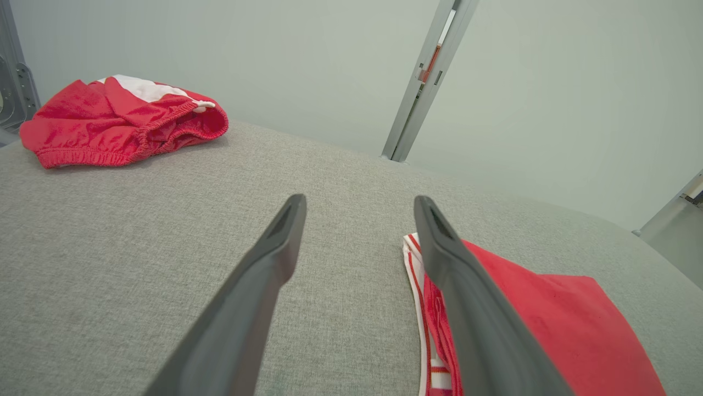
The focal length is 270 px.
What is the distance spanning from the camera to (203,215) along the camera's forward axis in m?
0.240

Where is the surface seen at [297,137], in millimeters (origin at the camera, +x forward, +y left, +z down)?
(436, 87, -85)

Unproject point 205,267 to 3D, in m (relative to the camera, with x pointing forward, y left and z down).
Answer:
(0.202, 0.111, 0.059)

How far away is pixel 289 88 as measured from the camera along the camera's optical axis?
2.238 ft

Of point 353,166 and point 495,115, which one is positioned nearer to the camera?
point 353,166

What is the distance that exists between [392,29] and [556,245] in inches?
21.32

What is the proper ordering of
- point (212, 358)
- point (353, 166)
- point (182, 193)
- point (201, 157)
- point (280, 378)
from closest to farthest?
1. point (212, 358)
2. point (280, 378)
3. point (182, 193)
4. point (201, 157)
5. point (353, 166)

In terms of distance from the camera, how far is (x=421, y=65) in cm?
65.1

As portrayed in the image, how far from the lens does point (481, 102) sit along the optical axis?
27.39 inches

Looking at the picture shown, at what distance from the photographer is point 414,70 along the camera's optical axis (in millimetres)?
657

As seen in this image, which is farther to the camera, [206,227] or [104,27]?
[104,27]

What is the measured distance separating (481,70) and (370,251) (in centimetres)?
61.1

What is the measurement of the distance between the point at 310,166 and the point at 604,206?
105.8 centimetres

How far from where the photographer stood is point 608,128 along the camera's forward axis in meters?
0.728

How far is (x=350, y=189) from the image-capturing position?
336 mm

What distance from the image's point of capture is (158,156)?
0.962ft

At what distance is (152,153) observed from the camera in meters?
0.283

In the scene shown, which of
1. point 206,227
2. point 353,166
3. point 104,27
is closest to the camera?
point 206,227

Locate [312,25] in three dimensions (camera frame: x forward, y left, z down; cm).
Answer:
(60.4, 8.8, -37.4)

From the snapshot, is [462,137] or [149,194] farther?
[462,137]

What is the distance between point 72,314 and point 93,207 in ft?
0.329

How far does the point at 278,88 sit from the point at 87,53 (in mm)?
483

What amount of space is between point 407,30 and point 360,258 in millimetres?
574
